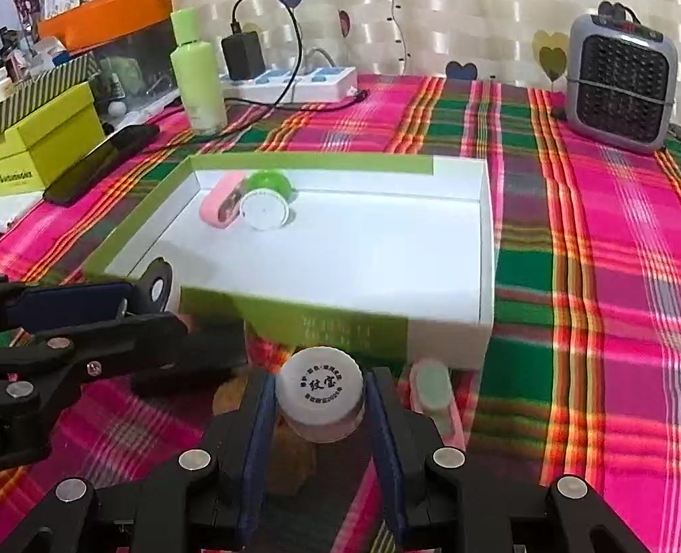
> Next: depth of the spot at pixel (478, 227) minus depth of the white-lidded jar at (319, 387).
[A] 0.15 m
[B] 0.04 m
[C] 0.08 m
A
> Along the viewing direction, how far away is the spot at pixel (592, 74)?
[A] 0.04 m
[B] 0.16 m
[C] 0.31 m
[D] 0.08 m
C
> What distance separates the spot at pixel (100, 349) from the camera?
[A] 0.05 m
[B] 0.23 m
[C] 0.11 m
C
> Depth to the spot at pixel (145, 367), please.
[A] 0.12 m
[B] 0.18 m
A
